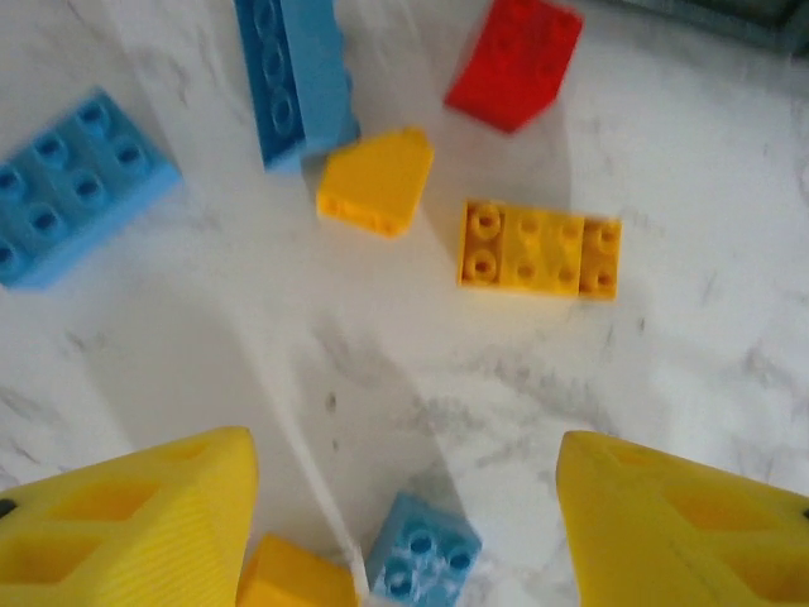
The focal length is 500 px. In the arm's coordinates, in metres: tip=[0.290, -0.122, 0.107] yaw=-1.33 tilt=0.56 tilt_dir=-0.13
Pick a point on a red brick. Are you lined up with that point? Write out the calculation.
Red brick: pixel (516, 61)
Going straight down, the gripper lands at: (353, 378)
Offset right in the image ≈ 0.047 m
Offset up in the image ≈ 0.108 m
Image right, in the arm's axes = (cos(yaw), sin(yaw)) = (cos(-1.33), sin(-1.33)) = (0.238, -0.971)
Image up, in the arm's axes = (-sin(yaw), cos(yaw)) = (0.971, 0.238)
Move = offset right · image right + offset up · image up = 0.047 · (0.238, -0.971) + 0.108 · (0.971, 0.238) = (0.116, -0.020) m
Target = tip + move = (0.290, -0.122) + (0.116, -0.020) = (0.406, -0.142) m
Length of the move = √(0.116² + (-0.020)²) = 0.118 m
Lined up (within 0.02 m)? 0.118 ≥ 0.02, so no
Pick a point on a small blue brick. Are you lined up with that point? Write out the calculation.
Small blue brick: pixel (424, 548)
Going straight down, the gripper lands at: (353, 378)
Offset right in the image ≈ 0.022 m
Offset up in the image ≈ -0.057 m
Image right, in the arm's axes = (cos(yaw), sin(yaw)) = (cos(-1.33), sin(-1.33)) = (0.238, -0.971)
Image up, in the arm's axes = (-sin(yaw), cos(yaw)) = (0.971, 0.238)
Move = offset right · image right + offset up · image up = 0.022 · (0.238, -0.971) + (-0.057) · (0.971, 0.238) = (-0.050, -0.035) m
Target = tip + move = (0.290, -0.122) + (-0.050, -0.035) = (0.240, -0.157) m
Length of the move = √((-0.050)² + (-0.035)²) = 0.061 m
Lined up (within 0.02 m)? 0.061 ≥ 0.02, so no
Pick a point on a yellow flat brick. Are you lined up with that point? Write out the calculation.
Yellow flat brick: pixel (541, 249)
Going straight down, the gripper lands at: (353, 378)
Offset right in the image ≈ 0.067 m
Offset up in the image ≈ 0.050 m
Image right, in the arm's axes = (cos(yaw), sin(yaw)) = (cos(-1.33), sin(-1.33)) = (0.238, -0.971)
Image up, in the arm's axes = (-sin(yaw), cos(yaw)) = (0.971, 0.238)
Move = offset right · image right + offset up · image up = 0.067 · (0.238, -0.971) + 0.050 · (0.971, 0.238) = (0.064, -0.053) m
Target = tip + move = (0.290, -0.122) + (0.064, -0.053) = (0.354, -0.175) m
Length of the move = √(0.064² + (-0.053)²) = 0.083 m
Lined up (within 0.02 m)? 0.083 ≥ 0.02, so no
